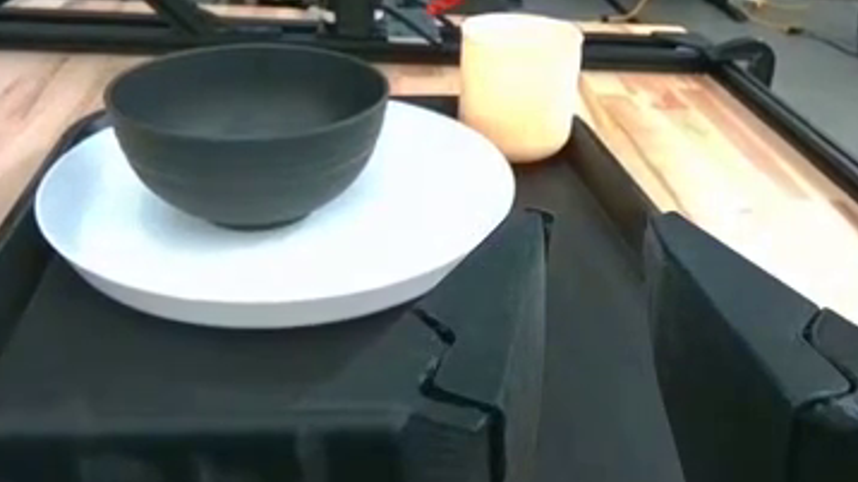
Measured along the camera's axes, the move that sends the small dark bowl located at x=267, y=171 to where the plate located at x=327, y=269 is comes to 1 inch right, 2 inches down and 1 inch forward.
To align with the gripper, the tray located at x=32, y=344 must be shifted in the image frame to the right.
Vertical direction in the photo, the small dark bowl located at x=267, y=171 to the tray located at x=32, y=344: down.
